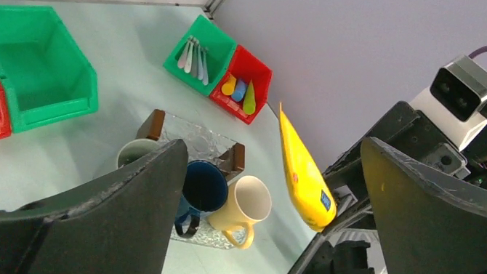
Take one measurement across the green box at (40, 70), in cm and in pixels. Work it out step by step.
Physical span ≈ 18.5 cm
Edges: (11, 6), (62, 119)
Span in pixels = √((62 − 11)² + (119 − 6)²) = 124 px
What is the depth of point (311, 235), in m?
0.738
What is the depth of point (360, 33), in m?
0.803
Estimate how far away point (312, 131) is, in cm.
93.1
